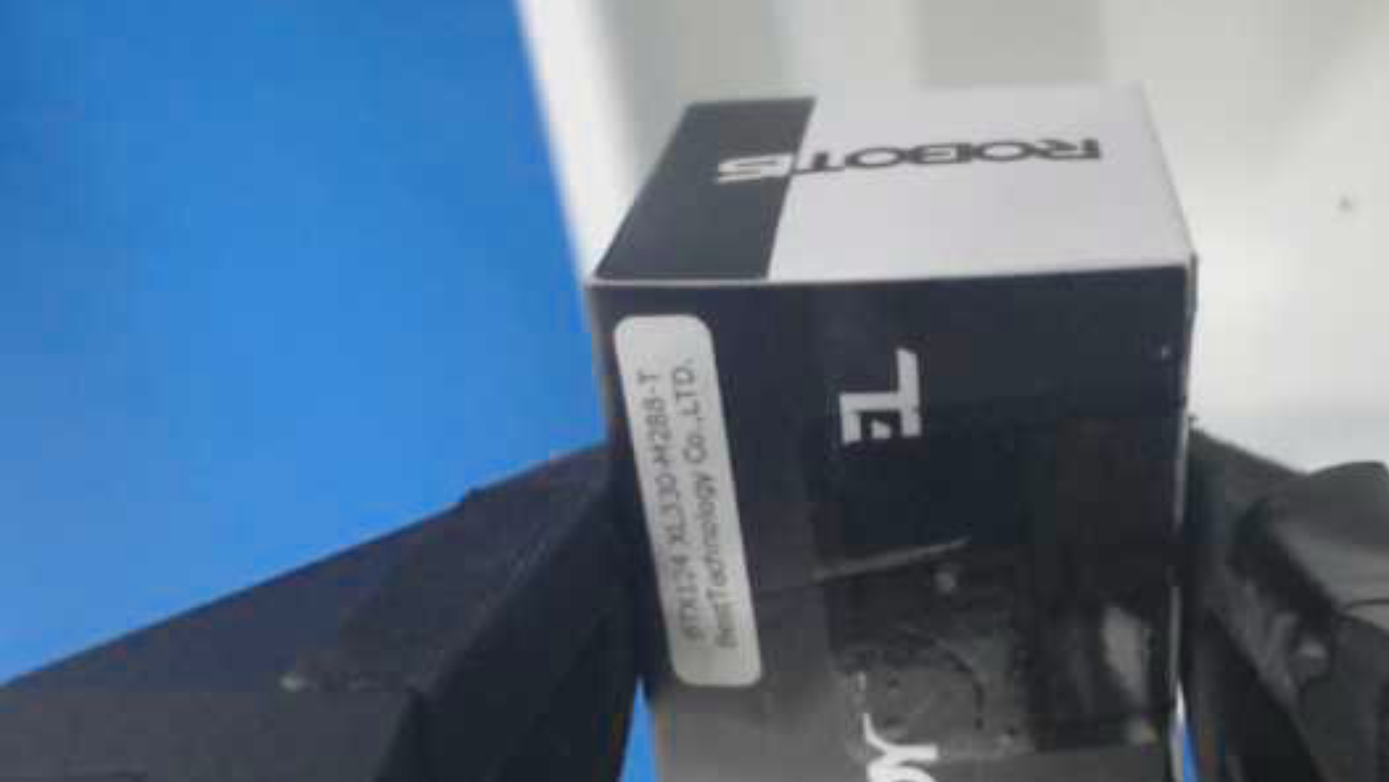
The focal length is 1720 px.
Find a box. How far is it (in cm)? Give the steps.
Position in the image: (893, 318)
Edge pixels: (617, 490), (1182, 471)
Apparent size = √((1182 - 617)² + (490 - 471)²) = 565 px
Physical size ≈ 4.5 cm
Depth = focal length · physical size / apparent size = 1720 · 4.5 / 565 = 13.7 cm
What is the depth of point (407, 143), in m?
0.248
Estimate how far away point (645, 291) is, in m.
0.129
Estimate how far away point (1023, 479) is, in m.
0.134
